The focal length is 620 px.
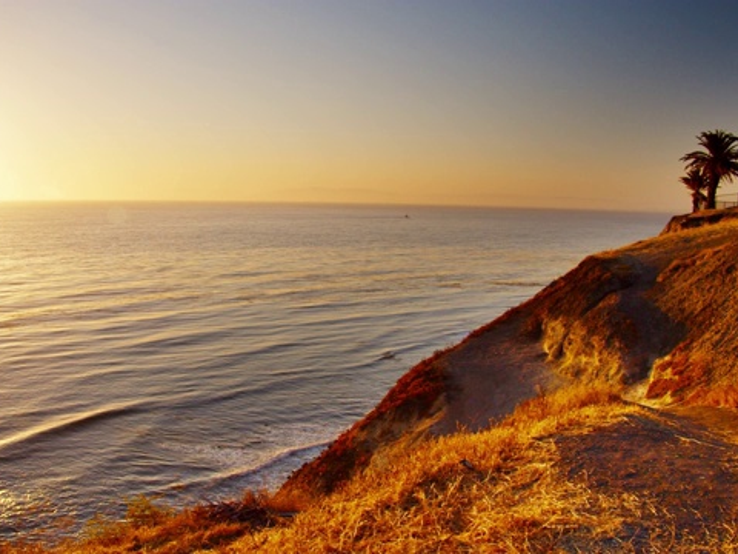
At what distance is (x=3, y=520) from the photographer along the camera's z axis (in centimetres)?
1546

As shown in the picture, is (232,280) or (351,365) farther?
(232,280)

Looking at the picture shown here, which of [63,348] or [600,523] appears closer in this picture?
[600,523]

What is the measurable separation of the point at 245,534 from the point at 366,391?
54.3ft

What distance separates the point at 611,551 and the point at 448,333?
31844mm

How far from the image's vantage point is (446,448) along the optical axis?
39.1 feet

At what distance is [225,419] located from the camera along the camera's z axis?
2348cm

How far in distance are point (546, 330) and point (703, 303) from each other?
545 centimetres

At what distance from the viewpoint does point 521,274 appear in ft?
235

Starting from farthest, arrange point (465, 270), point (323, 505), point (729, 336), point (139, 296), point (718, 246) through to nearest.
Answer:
point (465, 270)
point (139, 296)
point (718, 246)
point (729, 336)
point (323, 505)

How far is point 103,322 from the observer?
1544 inches

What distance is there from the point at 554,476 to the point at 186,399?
751 inches

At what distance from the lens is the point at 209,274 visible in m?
64.5

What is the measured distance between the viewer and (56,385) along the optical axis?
1050 inches

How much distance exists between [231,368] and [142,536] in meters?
18.5

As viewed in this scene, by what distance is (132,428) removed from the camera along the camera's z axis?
22157 millimetres

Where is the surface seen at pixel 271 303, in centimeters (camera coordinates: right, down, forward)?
(-762, 210, 4768)

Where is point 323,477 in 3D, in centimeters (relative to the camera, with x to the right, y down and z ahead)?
(-128, 562, 1728)

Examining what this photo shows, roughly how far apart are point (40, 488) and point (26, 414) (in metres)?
6.92

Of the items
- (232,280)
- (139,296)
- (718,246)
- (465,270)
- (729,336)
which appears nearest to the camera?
(729,336)

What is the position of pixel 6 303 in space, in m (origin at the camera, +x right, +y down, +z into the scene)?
(-27.46, 2.05, 45.03)

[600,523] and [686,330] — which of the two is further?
[686,330]

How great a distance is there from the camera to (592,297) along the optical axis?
2471cm
